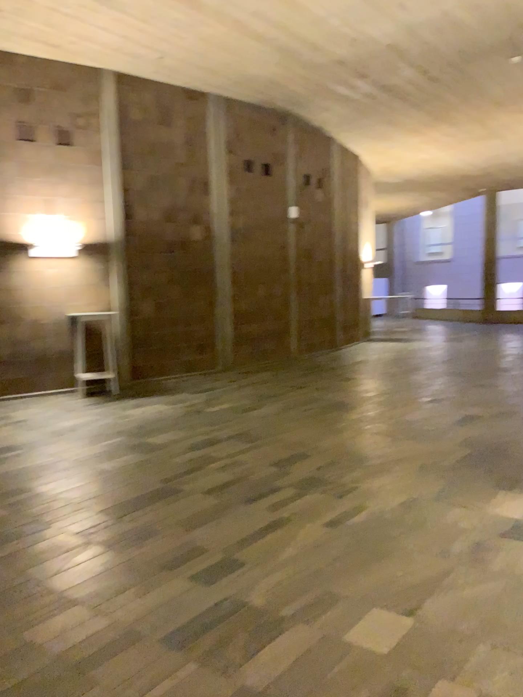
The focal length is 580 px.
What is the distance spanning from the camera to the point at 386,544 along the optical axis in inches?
125

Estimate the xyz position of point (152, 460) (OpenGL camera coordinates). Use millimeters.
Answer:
(-890, -985, -4789)

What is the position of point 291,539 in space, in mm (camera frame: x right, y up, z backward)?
(176, -1120, -3277)

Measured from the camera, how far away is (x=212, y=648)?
2.30m

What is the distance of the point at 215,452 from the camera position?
16.3 ft

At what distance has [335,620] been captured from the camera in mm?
2465

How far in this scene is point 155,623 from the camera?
248 centimetres

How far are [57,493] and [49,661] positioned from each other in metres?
1.95

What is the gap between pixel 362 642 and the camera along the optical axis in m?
2.31

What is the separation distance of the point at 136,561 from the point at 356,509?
1.41m

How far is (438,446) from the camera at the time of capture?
490 centimetres

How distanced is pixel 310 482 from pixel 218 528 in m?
0.97

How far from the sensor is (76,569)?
2.97 metres

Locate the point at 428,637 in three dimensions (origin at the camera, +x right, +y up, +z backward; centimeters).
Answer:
(67, -119, -234)

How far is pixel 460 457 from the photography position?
4602 millimetres
